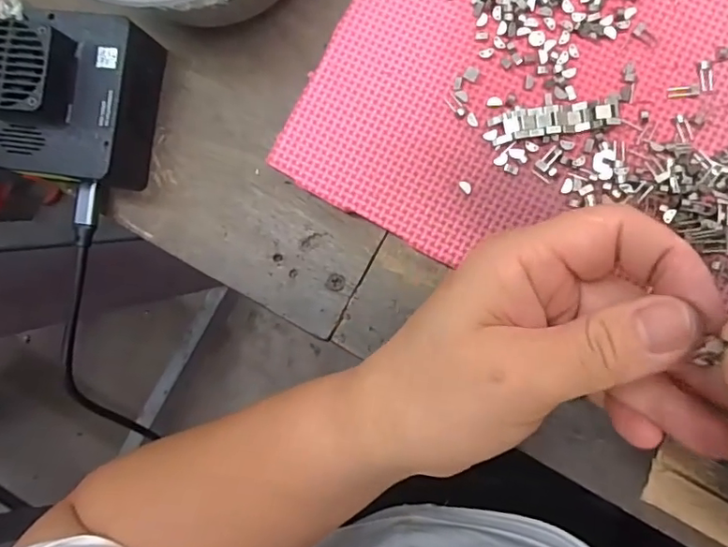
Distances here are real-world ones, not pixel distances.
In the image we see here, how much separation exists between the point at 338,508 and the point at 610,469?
12.6 centimetres

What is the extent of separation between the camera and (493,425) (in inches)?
6.27

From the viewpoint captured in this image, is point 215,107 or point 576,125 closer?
point 576,125

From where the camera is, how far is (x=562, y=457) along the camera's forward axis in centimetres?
25.1

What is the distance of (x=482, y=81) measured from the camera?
0.242 m

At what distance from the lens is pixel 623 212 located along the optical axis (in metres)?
0.162

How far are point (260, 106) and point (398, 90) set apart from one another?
74 mm

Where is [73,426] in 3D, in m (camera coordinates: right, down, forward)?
(-0.625, 0.330, 1.237)

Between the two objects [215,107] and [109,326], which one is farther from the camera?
[109,326]

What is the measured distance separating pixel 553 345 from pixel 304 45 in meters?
0.203

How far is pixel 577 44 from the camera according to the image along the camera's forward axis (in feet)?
0.772

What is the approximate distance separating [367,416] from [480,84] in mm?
155

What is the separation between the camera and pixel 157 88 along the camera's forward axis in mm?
286

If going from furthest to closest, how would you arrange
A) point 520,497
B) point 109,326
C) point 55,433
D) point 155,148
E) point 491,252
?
point 55,433, point 109,326, point 520,497, point 155,148, point 491,252

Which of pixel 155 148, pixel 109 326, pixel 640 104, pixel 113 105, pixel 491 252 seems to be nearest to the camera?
pixel 491 252

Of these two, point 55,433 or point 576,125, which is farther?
point 55,433

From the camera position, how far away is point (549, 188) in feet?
0.781

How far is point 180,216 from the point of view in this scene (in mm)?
283

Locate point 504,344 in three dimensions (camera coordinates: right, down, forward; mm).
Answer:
(41, 20, 156)

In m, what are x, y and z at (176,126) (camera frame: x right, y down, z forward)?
(-0.097, -0.077, 0.288)

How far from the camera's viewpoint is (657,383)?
17.6 cm

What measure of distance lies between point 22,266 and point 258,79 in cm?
42.6

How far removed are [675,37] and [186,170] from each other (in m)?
0.241
